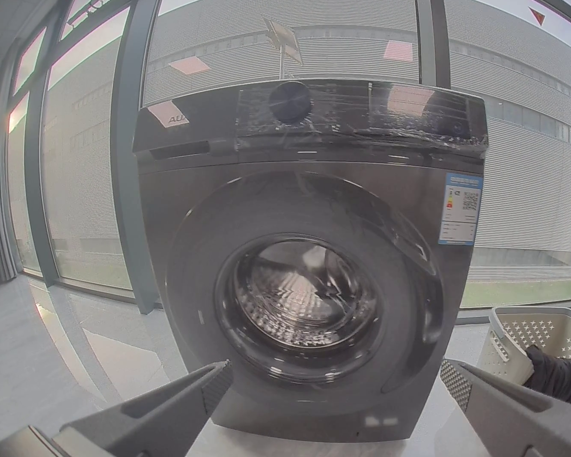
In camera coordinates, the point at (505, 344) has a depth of 326 mm.
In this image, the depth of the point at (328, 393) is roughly 390 mm.
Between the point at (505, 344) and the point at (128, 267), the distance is 1612 mm.
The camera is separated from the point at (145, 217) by 393 mm.
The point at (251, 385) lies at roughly 428 mm from the camera.
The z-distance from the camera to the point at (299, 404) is 413 mm.
